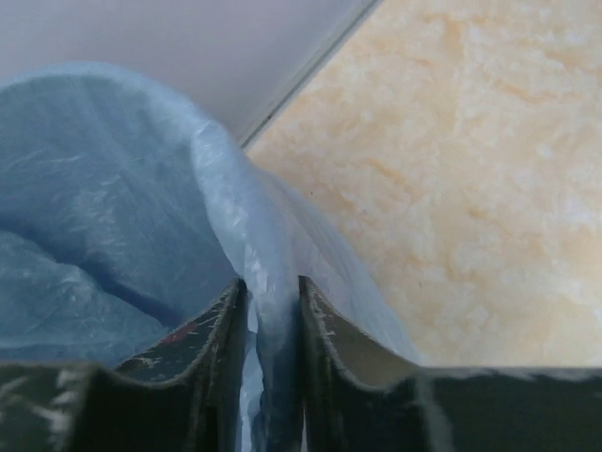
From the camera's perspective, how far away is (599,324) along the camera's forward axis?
0.328 m

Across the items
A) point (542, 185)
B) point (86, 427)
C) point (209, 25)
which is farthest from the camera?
point (209, 25)

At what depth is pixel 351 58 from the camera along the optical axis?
1.576 ft

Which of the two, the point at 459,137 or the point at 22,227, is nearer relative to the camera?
the point at 22,227

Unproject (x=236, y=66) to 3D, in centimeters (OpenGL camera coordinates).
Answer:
(-7.6, 18.6, -47.3)

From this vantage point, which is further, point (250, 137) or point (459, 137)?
point (250, 137)

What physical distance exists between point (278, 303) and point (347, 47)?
44.1cm

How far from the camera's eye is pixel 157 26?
1.235 feet

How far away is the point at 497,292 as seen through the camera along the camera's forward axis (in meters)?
0.357

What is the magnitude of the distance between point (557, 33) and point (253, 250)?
0.444 m

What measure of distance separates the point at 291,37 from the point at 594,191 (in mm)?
365

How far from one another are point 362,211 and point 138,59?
0.265 metres

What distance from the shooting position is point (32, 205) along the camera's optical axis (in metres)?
0.210

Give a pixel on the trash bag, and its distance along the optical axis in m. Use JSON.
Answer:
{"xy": [53, 179], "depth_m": 0.205}

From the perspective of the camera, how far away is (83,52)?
0.344 metres

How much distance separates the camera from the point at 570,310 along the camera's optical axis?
0.337 m

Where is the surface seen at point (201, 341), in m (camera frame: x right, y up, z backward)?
(-0.021, -0.025, -0.085)

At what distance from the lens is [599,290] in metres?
0.336
